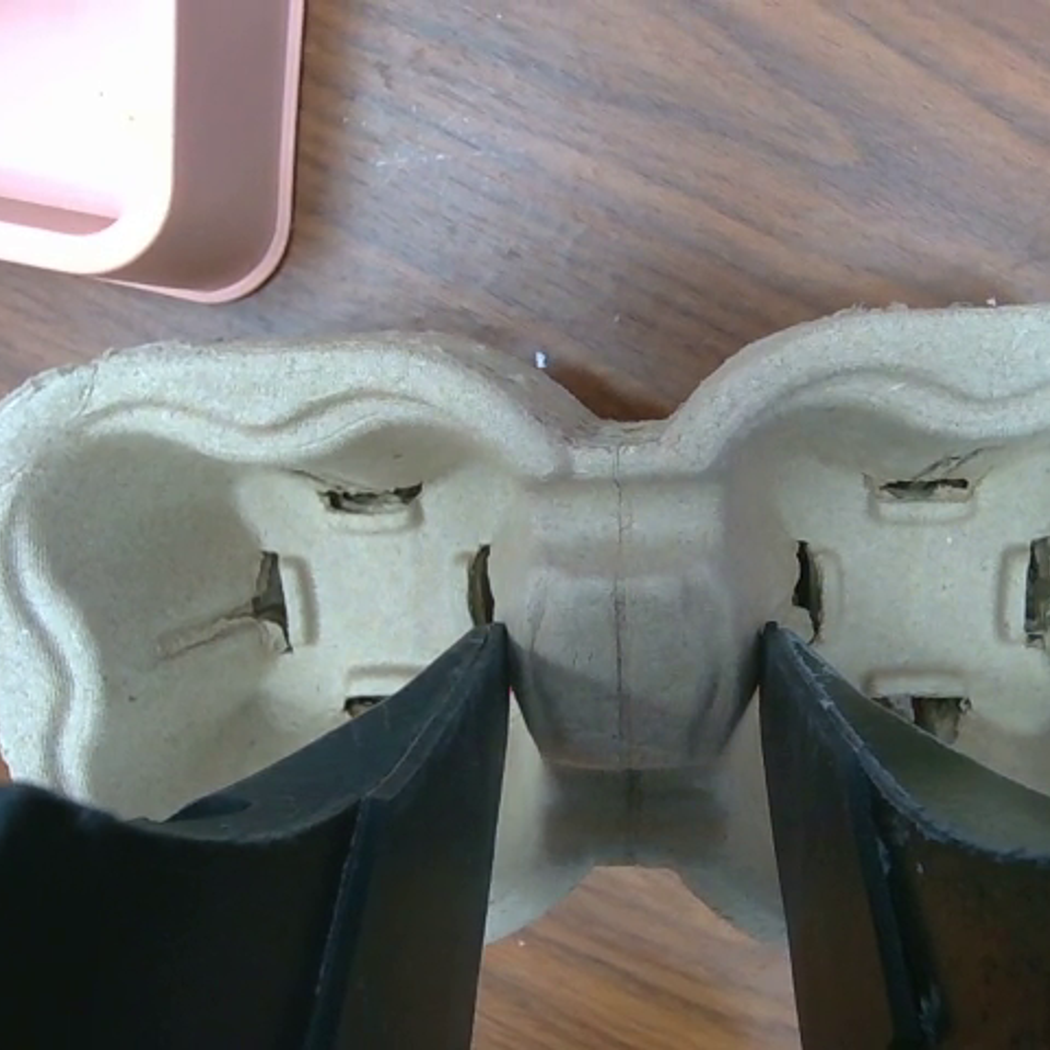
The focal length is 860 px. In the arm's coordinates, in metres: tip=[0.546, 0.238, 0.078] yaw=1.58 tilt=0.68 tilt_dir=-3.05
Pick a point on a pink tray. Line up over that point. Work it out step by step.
Pink tray: pixel (112, 136)
Going straight down, the gripper lands at: (635, 642)
Offset right in the picture ≈ -0.110 m
Offset up in the picture ≈ 0.093 m
Picture right, in the arm's axes = (cos(yaw), sin(yaw)) = (cos(1.58), sin(1.58)) = (-0.009, 1.000)
Picture up, in the arm's axes = (-sin(yaw), cos(yaw)) = (-1.000, -0.009)
Move = offset right × picture right + offset up × picture up = -0.110 × (-0.009, 1.000) + 0.093 × (-1.000, -0.009) = (-0.092, -0.111) m
Target = tip + move = (0.546, 0.238) + (-0.092, -0.111) = (0.454, 0.127) m
Distance to move = √((-0.092)² + (-0.111)²) = 0.144 m
Lined up before moving (within 0.02 m)? 0.144 ≥ 0.02, so no
